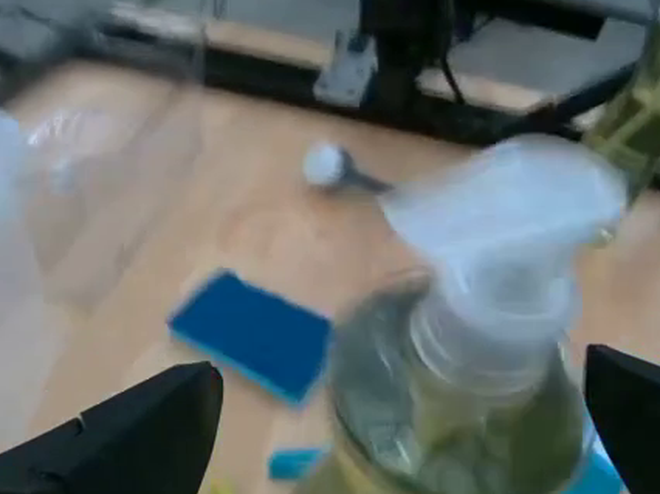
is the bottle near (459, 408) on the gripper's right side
Yep
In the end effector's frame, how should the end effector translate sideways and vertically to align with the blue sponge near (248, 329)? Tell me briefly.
You'd move 7.9 centimeters left and 9.1 centimeters down.
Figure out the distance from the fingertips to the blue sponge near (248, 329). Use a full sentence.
Measured from the fingertips, the blue sponge near (248, 329) is 24.0 centimeters away.
